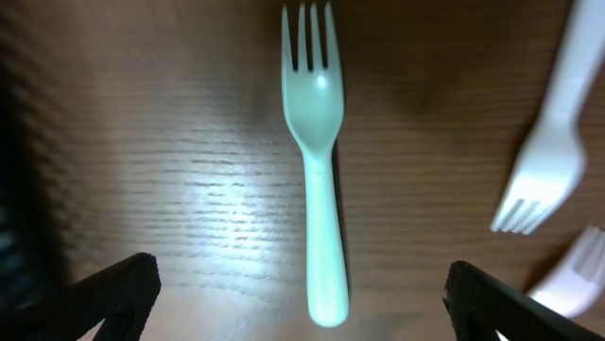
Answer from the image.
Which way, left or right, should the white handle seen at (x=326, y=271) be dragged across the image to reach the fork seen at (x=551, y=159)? right
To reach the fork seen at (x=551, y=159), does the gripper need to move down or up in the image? up
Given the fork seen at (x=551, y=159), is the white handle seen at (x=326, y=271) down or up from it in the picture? down
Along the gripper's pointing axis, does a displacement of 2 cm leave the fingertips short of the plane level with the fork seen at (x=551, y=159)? yes
